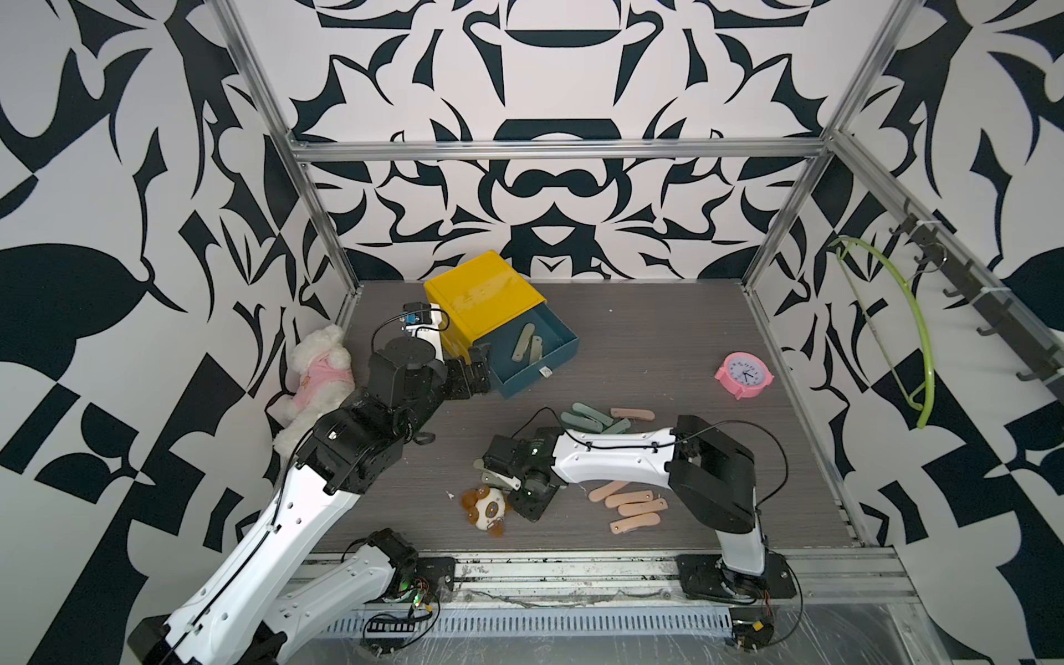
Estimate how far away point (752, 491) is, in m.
0.503
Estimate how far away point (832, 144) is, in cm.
90.4
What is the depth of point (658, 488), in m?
0.509
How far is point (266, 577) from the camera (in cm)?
39.2
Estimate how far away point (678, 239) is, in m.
1.174
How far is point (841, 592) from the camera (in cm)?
74.3
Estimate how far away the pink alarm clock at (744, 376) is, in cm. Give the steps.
Physical span ≈ 12.0 cm
Edges: (727, 392), (761, 359)
Apparent span = √((761 − 727)² + (392 − 359)²) = 47 px
Focal length ≈ 420 px
Depth = focal length × physical span / apparent span = 420 × 12.0 / 47 = 107.2 cm
